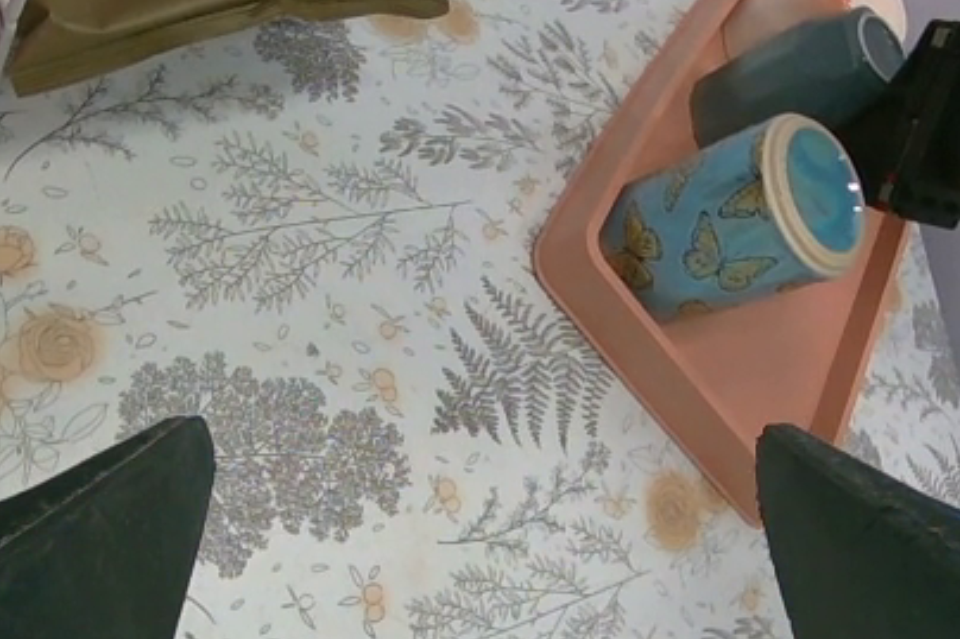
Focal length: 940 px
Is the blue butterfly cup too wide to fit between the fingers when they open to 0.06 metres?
Yes.
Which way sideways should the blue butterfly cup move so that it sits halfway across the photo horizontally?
Left.
